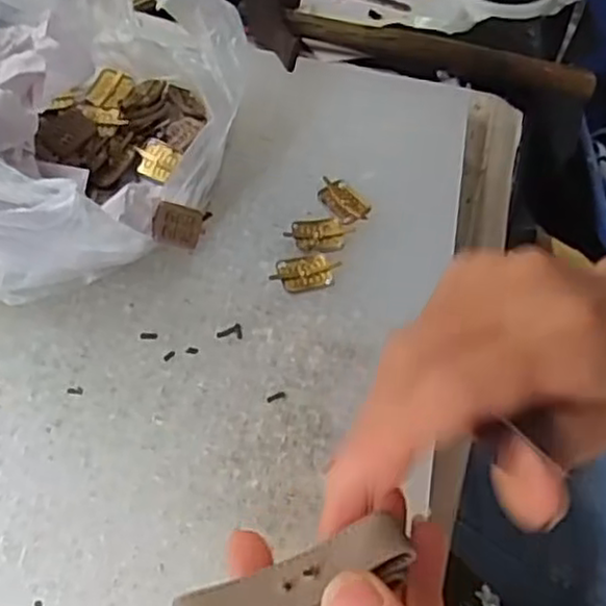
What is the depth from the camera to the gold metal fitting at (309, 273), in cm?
33.7
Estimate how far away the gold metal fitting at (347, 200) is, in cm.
36.4
